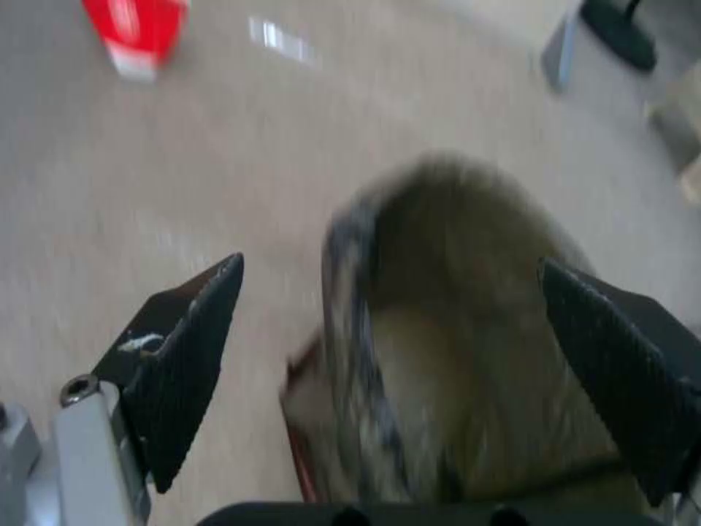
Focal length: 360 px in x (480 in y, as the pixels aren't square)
1. How big is the depth gap between the spot at <541, 25> and the spot at <17, 364>? Tell me briefly.
Estimated 70.5 cm.
2. How big is the depth gap between the spot at <567, 39> and the trash can at pixel <437, 329>? Tell me briefly.
Estimated 63.7 cm.
3. How big is the depth gap between the spot at <627, 28> and the spot at <63, 275>? Tell me briefly.
Estimated 109.4 cm.
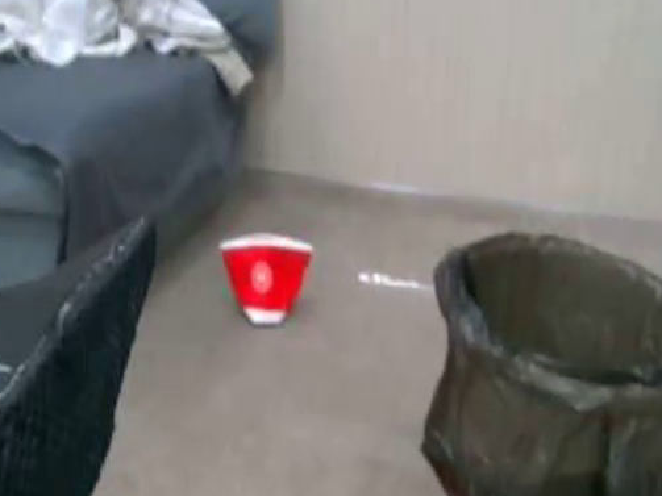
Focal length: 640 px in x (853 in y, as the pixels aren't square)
4. How big is the depth gap between the bowl at pixel <267, 279> and the trash can at pixel <560, 445>? Tell me briefly.
Estimated 52.1 cm.
5. How big is the depth gap between the spot at <117, 53> and the spot at <491, 250>? Tell me briefly.
Estimated 55.1 cm.
6. How big is the depth gap between the spot at <284, 137> and the spot at <428, 265>? Tell me briefly.
Estimated 33.8 cm.
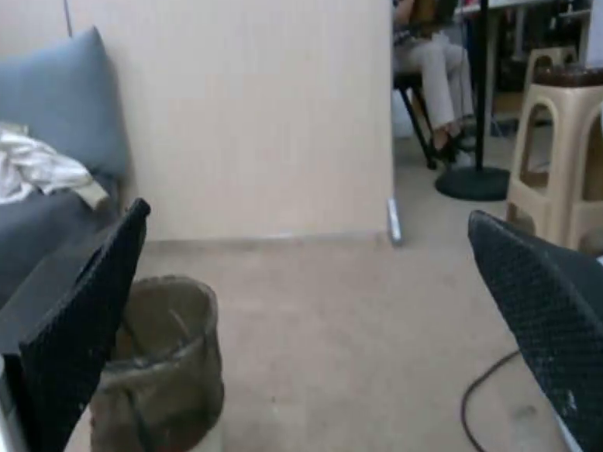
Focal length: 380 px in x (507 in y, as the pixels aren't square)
7. How big is the depth gap between the beige stool at pixel <563, 160> and the trash can at pixel <168, 371>? Tell me briefly.
Estimated 62.2 cm.
8. How big is the depth gap between the spot at <313, 50> and the spot at <296, 361>? Tell me briefly.
Estimated 48.3 cm.
9. How big is the depth gap between the spot at <290, 326> and the spot at <162, 324>? Tell me briefly.
Estimated 31.5 cm.
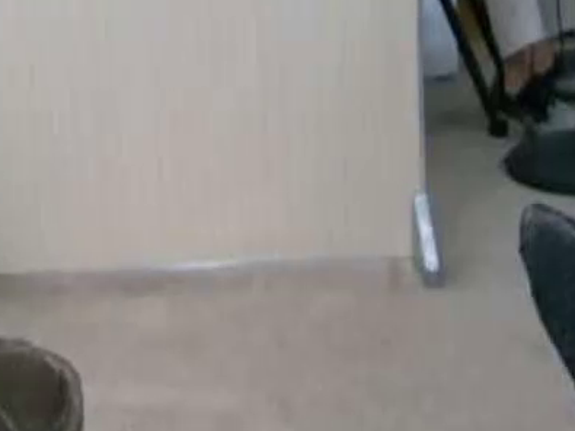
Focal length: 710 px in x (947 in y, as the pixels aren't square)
10. How big is the depth gap between the spot at <510, 35> and the spot at <125, 335>? Tell me briefly.
Estimated 74.3 cm.
11. How big is the depth gap between the spot at <518, 111> and the spot at <208, 227>? Tell me briefly.
Estimated 64.8 cm.
12. How big is the depth gap between the spot at <454, 91> and the spot at <345, 85>? Tell me briefly.
Estimated 137.9 cm.
